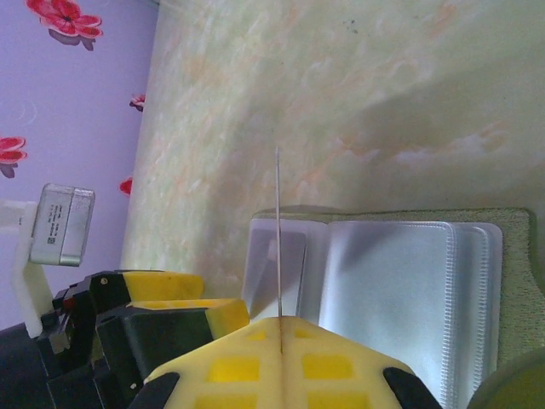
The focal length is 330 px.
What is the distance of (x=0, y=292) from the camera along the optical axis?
534 millimetres

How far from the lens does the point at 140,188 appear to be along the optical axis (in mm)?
513

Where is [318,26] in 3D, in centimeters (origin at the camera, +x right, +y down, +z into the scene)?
(2.7, -10.8, 20.0)

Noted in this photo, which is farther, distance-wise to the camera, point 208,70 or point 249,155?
point 208,70

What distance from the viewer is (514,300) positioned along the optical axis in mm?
98

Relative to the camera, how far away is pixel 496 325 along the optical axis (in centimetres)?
10.1

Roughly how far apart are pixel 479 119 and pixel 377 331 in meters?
0.084

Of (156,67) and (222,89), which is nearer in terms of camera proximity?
(222,89)

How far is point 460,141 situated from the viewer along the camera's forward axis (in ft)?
0.391

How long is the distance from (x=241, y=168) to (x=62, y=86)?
0.536 meters

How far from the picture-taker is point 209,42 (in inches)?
13.99

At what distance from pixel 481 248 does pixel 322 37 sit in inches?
5.89

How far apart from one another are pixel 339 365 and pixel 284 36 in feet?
0.724

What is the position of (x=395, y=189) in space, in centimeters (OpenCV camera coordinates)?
(5.1, -0.6, 13.9)

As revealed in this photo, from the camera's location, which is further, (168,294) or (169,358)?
(168,294)

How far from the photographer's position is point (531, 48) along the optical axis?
0.105 metres

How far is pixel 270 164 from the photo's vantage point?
22.1 cm

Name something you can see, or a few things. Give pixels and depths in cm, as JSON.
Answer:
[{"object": "thin card", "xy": [288, 264], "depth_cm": 17.3}]
